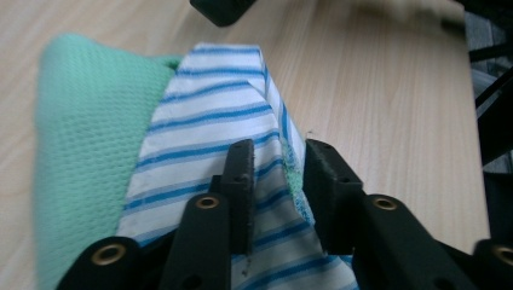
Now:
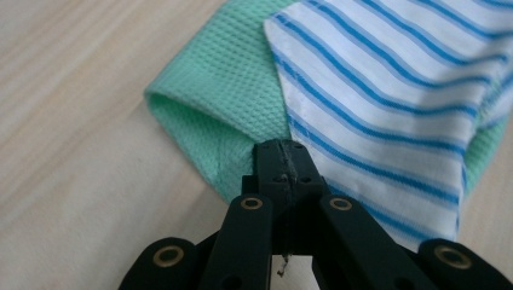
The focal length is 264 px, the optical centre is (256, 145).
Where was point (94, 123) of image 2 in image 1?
out of view
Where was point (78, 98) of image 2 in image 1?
out of view
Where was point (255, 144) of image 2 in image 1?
moved
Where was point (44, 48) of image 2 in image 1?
out of view
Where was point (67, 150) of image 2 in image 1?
out of view
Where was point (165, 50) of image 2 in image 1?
out of view
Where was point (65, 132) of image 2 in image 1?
out of view
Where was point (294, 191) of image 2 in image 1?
moved
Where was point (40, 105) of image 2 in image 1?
out of view
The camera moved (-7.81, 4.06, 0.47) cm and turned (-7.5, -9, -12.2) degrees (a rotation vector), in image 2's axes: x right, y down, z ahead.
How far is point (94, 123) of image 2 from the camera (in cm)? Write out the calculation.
In image 1: out of view, so can't triangulate
Depth by eye ≈ 11.3 cm
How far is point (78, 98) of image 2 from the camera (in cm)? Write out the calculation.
In image 1: out of view, so can't triangulate
Depth by eye ≈ 11.5 cm
